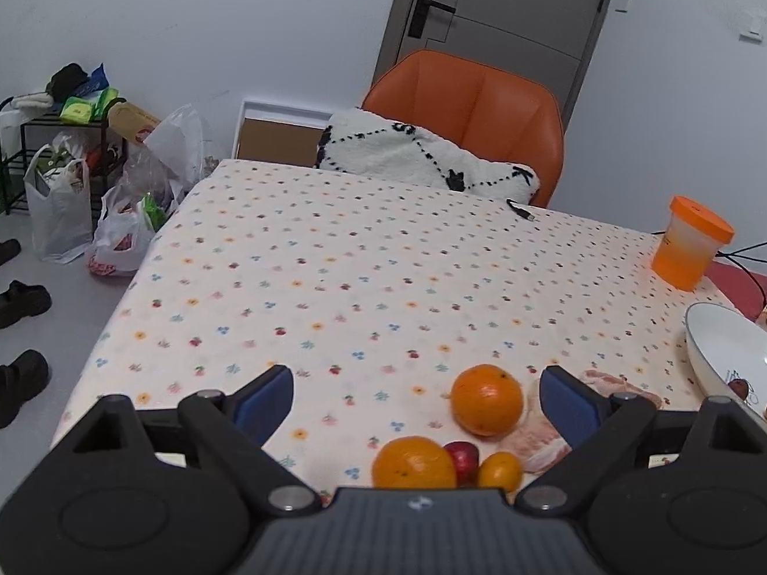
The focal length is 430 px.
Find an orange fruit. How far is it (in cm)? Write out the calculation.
Pixel: (486, 398)
Edges: (470, 432), (502, 369)
Apparent size = sqrt((502 - 470)^2 + (432 - 369)^2) = 71 px
Actual size: about 4.0 cm
Depth = focal length * actual size / apparent size = 430 * 4.0 / 71 = 24.2 cm
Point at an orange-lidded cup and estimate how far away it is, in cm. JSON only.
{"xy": [696, 233], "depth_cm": 47.4}
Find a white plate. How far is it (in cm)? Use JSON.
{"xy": [728, 345], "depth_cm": 38.5}
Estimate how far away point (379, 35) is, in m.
1.48
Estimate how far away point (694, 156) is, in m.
1.11
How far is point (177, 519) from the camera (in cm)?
4.8
